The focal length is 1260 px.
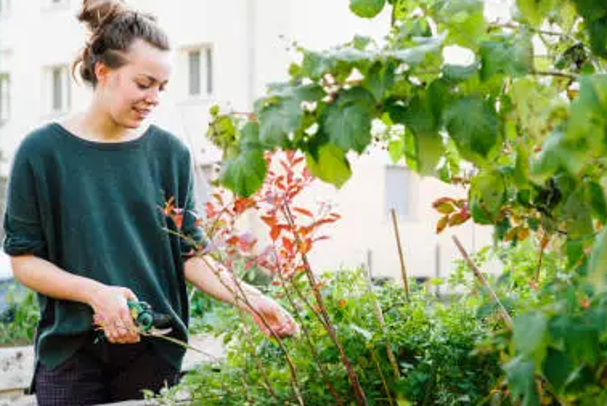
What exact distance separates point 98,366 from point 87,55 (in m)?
0.88

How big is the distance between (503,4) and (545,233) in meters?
25.7

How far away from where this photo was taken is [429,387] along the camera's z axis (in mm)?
3358

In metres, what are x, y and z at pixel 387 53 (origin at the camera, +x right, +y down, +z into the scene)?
(0.13, -0.23, 1.93)

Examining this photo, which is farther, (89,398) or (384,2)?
(89,398)

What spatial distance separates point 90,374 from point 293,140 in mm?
1675

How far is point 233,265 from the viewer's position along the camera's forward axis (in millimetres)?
3491

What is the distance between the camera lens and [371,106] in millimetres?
1917

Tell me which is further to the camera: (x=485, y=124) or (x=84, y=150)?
(x=84, y=150)

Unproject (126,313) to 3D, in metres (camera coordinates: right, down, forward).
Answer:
(-0.44, 0.27, 3.12)

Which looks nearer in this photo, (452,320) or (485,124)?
(485,124)

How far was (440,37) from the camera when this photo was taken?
2.04 m

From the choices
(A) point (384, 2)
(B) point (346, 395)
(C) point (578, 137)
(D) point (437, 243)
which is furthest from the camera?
(D) point (437, 243)

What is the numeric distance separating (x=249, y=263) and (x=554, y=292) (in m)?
1.27

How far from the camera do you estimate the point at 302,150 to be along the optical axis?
1.98 metres

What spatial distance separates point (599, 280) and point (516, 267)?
2002mm

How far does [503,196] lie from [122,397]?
146 centimetres

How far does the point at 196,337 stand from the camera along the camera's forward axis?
5.44 m

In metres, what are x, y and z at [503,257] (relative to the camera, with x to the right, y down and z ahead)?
(0.66, 0.18, 4.14)

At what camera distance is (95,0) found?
3586mm

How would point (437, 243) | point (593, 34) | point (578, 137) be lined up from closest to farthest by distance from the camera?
point (578, 137) → point (593, 34) → point (437, 243)

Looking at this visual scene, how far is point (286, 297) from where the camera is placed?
369 cm

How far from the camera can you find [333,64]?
1.89 metres
